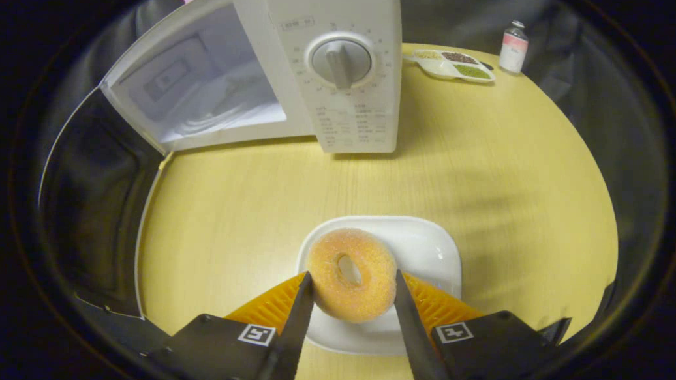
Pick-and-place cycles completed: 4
Operator: Guess how far the surface at column 335, row 294 is from the lens. No need to be exact. Use a full sentence.
Robot: The surface at column 335, row 294 lies at roughly 12 centimetres from the camera.
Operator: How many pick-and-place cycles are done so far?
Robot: 4 pick-and-place cycles are done so far.
Operator: Which has the lower depth value, the white plate at column 430, row 251 or the surface at column 437, row 311? Use a full sentence.
Robot: Depth-wise, of the white plate at column 430, row 251 and the surface at column 437, row 311, the nearer is the surface at column 437, row 311.
Operator: Which of the open microwave at column 331, row 48 and the surface at column 354, row 253 is at the greater distance from the camera? Use a full sentence.
Robot: Of the open microwave at column 331, row 48 and the surface at column 354, row 253, the one sitting further away is the surface at column 354, row 253.
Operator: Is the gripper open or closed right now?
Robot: The gripper is partly open, with its fingers apart.
Operator: How much distance separates the camera from the surface at column 382, row 107? No need to be exact. Use a full sentence.
Robot: The range from the camera to the surface at column 382, row 107 is 16 centimetres.
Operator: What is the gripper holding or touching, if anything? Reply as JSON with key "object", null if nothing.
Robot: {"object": "donut"}
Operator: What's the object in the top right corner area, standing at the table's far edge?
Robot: small bottle with a pink and white label
